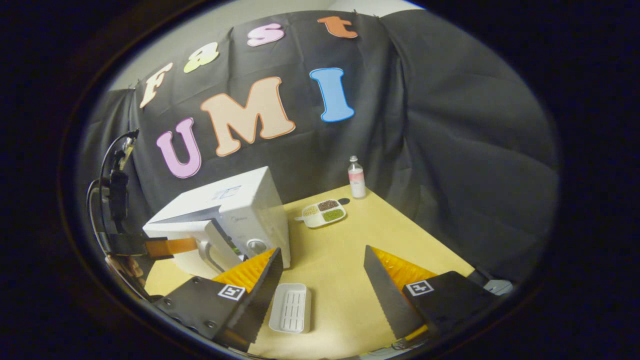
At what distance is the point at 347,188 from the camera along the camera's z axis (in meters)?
0.724

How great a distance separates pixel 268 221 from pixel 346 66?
0.768 meters

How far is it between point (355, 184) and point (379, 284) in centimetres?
51.8

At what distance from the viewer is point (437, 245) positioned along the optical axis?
29.7 centimetres

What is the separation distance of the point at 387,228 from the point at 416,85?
0.727 metres

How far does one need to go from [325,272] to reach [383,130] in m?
0.713

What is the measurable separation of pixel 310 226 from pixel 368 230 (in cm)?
19.2

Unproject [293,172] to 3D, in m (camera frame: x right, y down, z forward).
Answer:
(-0.119, -0.058, 0.690)

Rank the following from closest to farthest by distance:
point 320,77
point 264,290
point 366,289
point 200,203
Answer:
point 264,290 → point 366,289 → point 200,203 → point 320,77

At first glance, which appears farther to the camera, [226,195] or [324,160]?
[324,160]

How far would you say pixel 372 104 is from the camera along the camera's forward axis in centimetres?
62.0

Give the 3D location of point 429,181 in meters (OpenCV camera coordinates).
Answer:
(0.558, -0.016, 0.684)

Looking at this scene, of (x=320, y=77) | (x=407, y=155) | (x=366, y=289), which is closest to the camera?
(x=366, y=289)

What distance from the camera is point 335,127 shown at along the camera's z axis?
0.652 meters

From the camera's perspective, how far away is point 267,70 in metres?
0.482

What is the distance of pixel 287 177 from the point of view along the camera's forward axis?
69.2 centimetres

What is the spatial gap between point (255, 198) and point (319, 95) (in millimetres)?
544

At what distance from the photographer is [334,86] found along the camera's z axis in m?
0.568

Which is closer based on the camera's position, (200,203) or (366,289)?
(366,289)

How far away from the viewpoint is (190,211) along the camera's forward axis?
0.282 m

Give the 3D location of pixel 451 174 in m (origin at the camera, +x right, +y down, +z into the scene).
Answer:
(0.588, -0.052, 0.540)

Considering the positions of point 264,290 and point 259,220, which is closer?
point 264,290

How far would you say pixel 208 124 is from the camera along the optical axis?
51.4 centimetres
